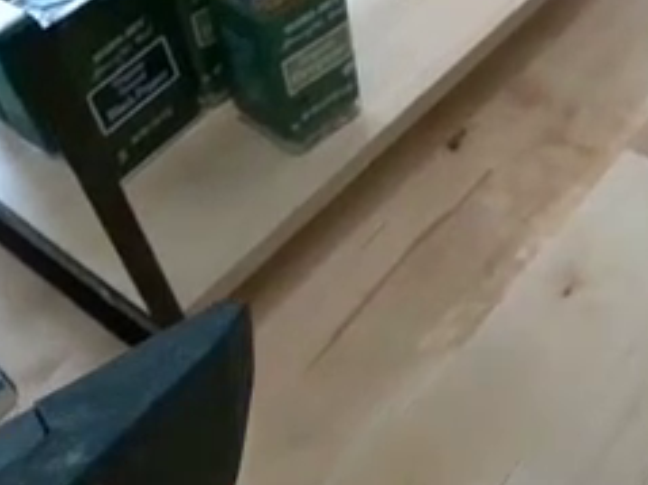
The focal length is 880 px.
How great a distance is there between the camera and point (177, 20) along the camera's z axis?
1.190 ft

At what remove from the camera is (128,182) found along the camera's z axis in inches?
14.89

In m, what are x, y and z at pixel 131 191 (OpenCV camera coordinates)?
(-0.080, -0.022, 0.376)

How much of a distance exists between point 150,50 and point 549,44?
0.23 meters

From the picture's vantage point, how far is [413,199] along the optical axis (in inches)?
16.23

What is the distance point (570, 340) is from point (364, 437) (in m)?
0.09

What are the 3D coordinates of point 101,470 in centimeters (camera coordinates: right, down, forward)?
(-1.7, 1.7, 6.9)

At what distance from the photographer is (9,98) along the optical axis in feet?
1.26

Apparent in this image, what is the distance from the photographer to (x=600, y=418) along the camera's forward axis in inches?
12.93

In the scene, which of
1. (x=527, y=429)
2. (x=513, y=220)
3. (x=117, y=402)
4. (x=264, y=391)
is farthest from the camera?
(x=513, y=220)

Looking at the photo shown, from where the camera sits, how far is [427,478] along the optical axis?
32.5 cm

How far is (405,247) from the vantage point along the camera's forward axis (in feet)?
1.29

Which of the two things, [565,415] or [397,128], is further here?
[397,128]

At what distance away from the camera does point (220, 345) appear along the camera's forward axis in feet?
0.31

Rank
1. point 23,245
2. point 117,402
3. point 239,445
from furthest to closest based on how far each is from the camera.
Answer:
1. point 23,245
2. point 239,445
3. point 117,402

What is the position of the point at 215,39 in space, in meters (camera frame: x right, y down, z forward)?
(-0.044, -0.085, 0.365)

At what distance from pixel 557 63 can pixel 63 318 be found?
278 mm

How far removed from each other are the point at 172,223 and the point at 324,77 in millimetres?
86

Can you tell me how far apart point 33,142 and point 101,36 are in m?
0.09

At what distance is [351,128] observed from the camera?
384 millimetres

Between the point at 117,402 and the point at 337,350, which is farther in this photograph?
the point at 337,350

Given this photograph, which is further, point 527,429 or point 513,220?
point 513,220

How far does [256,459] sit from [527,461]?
0.333 feet
